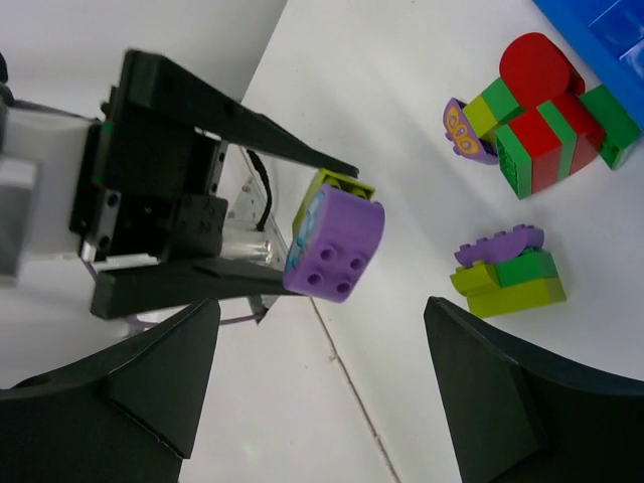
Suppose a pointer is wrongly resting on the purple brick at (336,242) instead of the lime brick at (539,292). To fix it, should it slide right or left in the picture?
Right
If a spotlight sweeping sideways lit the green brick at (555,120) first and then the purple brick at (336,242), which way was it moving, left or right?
Left
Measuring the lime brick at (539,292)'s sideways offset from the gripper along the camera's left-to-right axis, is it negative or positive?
Positive
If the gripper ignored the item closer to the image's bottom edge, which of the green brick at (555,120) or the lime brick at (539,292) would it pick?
The green brick
